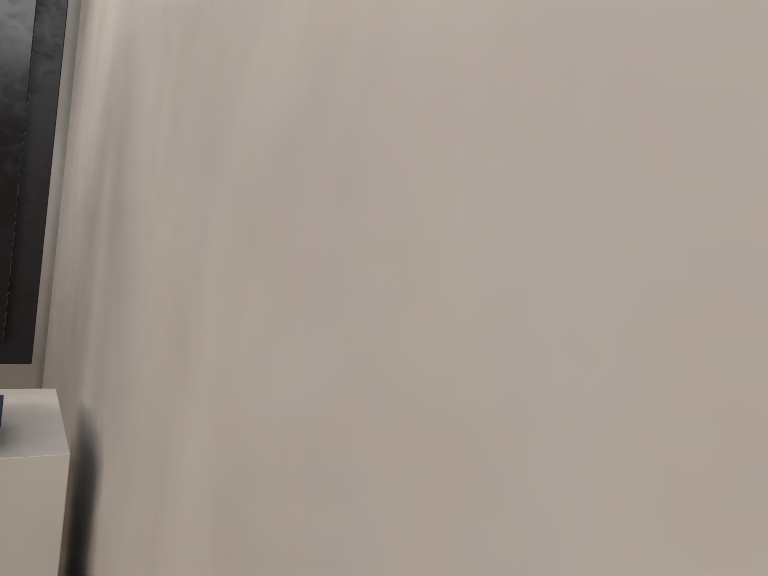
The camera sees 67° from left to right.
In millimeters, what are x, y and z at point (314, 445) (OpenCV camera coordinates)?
(-36, 82, 299)

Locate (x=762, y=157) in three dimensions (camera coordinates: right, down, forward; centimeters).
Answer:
(8.4, -2.9, 12.8)

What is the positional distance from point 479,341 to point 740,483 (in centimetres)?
9.0

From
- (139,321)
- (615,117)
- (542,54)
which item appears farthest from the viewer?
(139,321)

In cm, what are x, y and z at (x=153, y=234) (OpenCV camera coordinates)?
(-28.6, -6.6, 71.5)

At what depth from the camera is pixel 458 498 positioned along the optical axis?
203 millimetres

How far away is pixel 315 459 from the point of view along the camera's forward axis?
0.974 ft

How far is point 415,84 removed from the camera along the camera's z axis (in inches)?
9.76

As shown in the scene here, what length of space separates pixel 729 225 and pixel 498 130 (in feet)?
0.292

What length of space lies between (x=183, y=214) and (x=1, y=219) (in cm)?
69.2

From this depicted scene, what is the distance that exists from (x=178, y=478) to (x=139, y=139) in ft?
1.842

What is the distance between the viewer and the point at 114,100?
119.4 cm

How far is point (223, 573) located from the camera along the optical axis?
399 millimetres

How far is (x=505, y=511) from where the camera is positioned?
183mm

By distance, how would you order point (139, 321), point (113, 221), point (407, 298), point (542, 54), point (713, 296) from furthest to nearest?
point (113, 221), point (139, 321), point (407, 298), point (542, 54), point (713, 296)

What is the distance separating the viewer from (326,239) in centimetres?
30.8

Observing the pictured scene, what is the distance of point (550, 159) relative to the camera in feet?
0.591

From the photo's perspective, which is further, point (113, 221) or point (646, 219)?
point (113, 221)

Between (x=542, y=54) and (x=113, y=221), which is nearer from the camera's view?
(x=542, y=54)

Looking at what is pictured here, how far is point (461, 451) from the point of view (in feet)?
0.667

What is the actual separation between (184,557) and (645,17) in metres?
0.501

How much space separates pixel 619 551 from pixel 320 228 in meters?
0.216

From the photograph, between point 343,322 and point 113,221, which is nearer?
point 343,322
